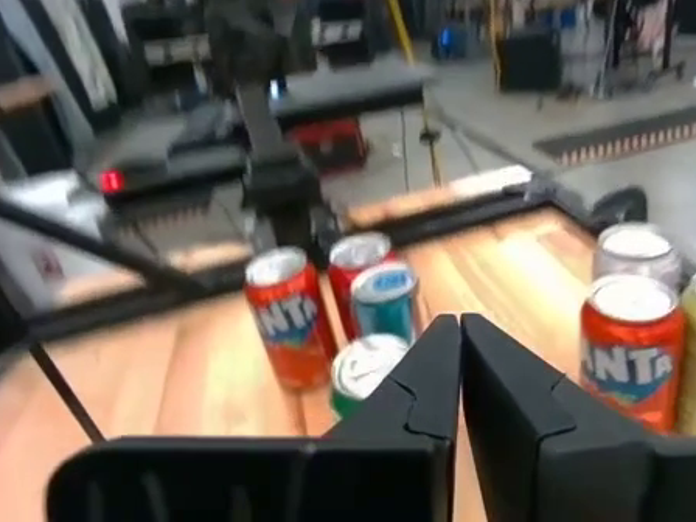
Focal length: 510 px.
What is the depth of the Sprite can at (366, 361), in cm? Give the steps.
Actual size ≈ 5.4 cm
Edge pixels: (331, 398), (391, 335)
Size in pixels = √((391 - 331)² + (398 - 335)²) = 87 px
Distance from the camera = focal length · actual size / size in pixels = 510 · 5.4 / 87 = 31.7 cm
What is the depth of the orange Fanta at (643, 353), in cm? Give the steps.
Actual size ≈ 6.2 cm
Edge pixels: (582, 352), (683, 355)
Size in pixels = √((683 - 582)² + (355 - 352)²) = 101 px
Distance from the camera = focal length · actual size / size in pixels = 510 · 6.2 / 101 = 31.3 cm
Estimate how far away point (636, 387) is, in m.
0.322
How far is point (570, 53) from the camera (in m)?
4.473
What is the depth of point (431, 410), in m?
0.064
